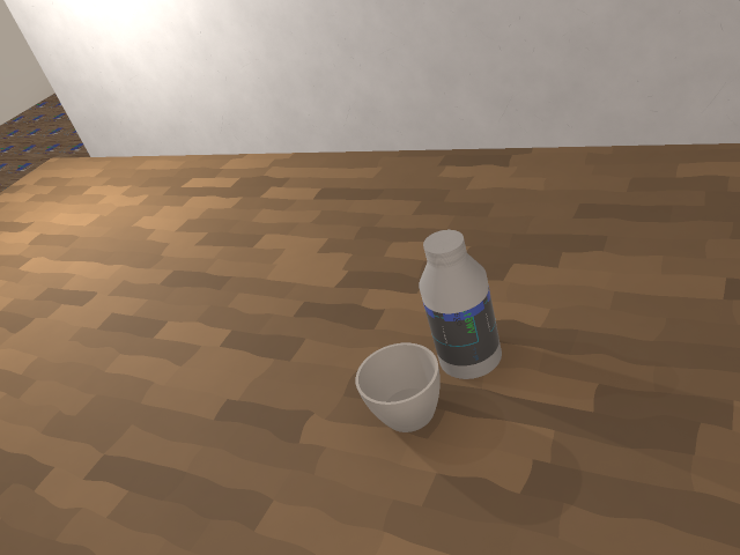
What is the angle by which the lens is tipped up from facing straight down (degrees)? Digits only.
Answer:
55
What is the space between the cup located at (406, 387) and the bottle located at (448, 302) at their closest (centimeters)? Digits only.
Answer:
1.6
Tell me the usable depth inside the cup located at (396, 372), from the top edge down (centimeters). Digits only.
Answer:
3.9
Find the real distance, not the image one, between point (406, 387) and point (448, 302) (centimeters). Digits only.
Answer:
8.9
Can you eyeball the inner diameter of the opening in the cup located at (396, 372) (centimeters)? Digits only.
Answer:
5.9
